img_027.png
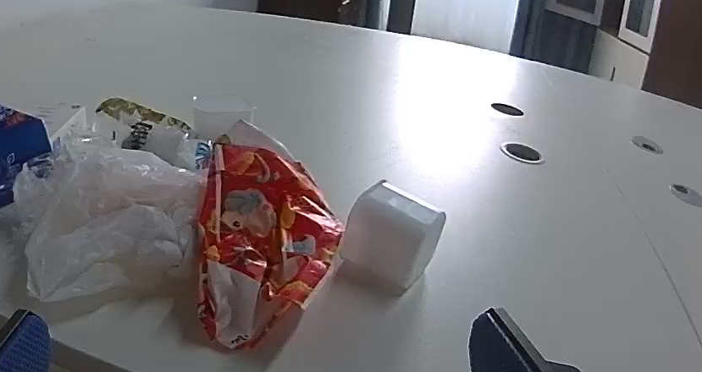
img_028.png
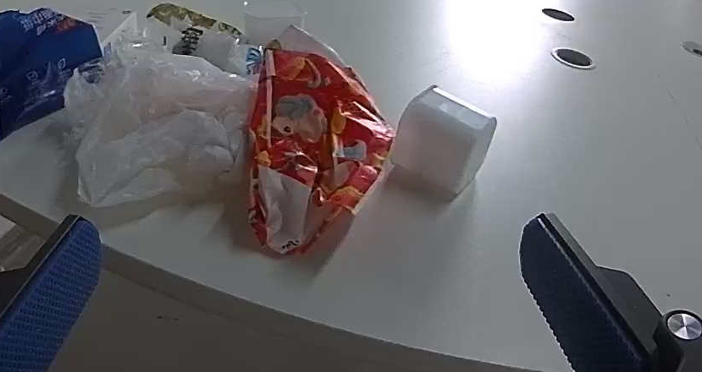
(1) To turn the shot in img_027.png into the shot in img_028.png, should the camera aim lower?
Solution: Yes.
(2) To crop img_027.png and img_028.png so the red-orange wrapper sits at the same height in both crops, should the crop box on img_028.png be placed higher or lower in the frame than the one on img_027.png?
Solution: Higher.
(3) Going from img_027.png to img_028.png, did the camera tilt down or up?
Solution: Down.
